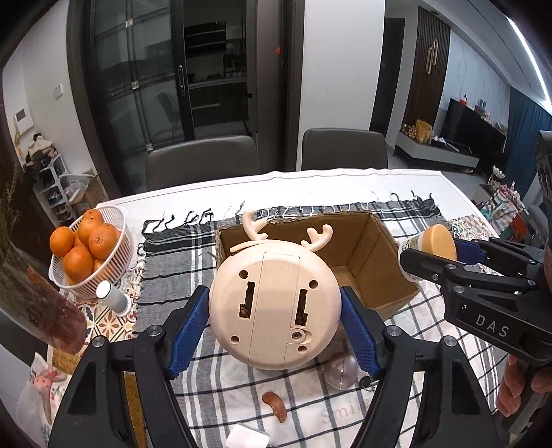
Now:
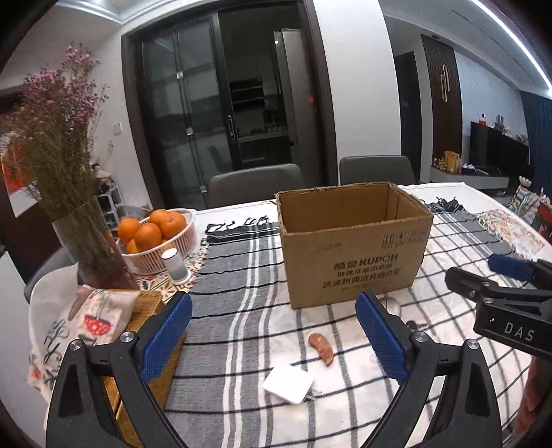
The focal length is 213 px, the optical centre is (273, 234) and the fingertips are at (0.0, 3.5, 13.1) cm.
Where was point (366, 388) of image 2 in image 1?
[317, 439]
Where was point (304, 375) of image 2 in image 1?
[261, 436]
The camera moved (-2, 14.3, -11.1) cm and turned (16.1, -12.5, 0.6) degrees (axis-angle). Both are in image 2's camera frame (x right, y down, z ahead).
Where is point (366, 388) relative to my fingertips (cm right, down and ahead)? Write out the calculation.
Match in image 1: (317, 439)
Lens distortion: too large to triangulate
Depth ≈ 19.7 cm
Right of the camera ≈ 11.8 cm
Down from the camera ≈ 19.6 cm
Offset = (right, down, depth) - fingertips = (11.8, 19.6, 19.7) - (0.0, 3.5, 13.1) = (11.8, 16.1, 6.6) cm
Between the fingers? no
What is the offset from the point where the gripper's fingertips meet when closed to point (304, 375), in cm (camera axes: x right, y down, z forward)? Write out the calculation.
Match in image 1: (261, 436)
Lens distortion: too large to triangulate
Depth ≈ 21.4 cm
Right of the camera ≈ 3.7 cm
Down from the camera ≈ 17.2 cm
Offset = (right, down, depth) - fingertips = (3.7, 17.2, 21.4) - (0.0, 3.5, 13.1) = (3.7, 13.7, 8.3) cm
Between the fingers? no
